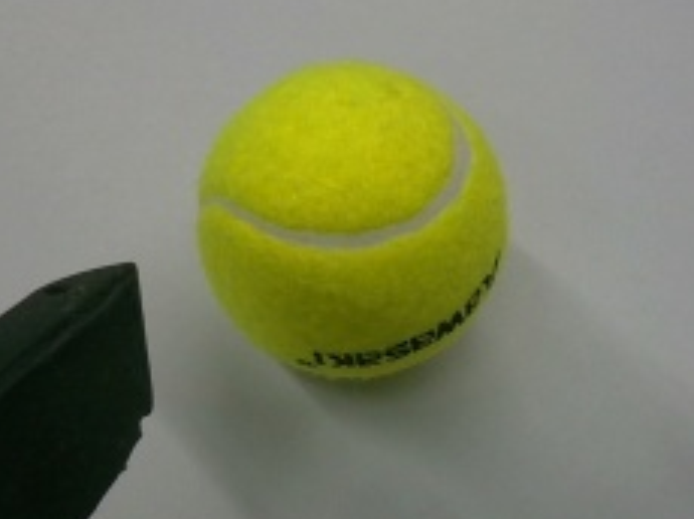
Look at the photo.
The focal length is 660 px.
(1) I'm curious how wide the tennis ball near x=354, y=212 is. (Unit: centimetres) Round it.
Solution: 6 cm
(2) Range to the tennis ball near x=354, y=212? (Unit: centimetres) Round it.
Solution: 11 cm
